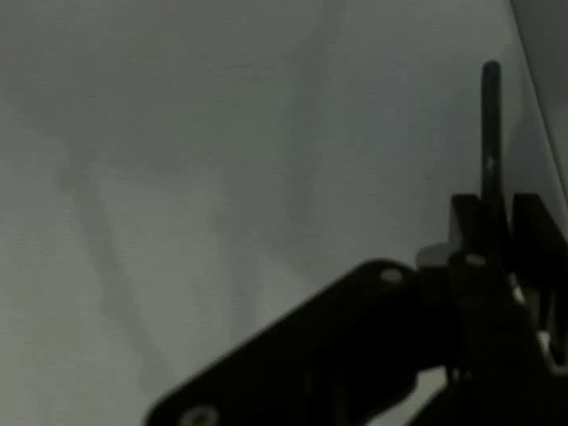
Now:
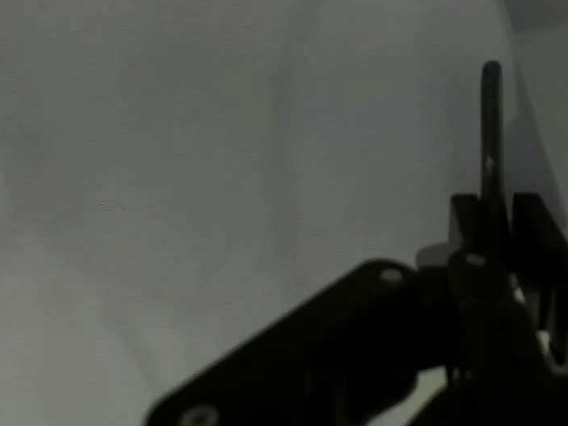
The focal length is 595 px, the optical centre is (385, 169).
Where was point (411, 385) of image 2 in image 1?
on the gripper
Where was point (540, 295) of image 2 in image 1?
on the gripper
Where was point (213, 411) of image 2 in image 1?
on the gripper
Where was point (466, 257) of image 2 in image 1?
on the gripper
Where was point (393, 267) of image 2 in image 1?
on the gripper
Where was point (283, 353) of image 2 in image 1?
on the gripper
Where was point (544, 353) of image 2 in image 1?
on the gripper
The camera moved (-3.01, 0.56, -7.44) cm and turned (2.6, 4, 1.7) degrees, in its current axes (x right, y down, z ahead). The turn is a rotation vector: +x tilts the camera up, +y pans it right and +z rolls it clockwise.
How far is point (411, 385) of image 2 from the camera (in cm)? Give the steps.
In image 1: it moves with the camera, so can't triangulate
Depth by eye ≈ 12.6 cm
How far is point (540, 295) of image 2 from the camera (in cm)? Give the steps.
In image 1: it moves with the camera, so can't triangulate
Depth by eye ≈ 14.0 cm
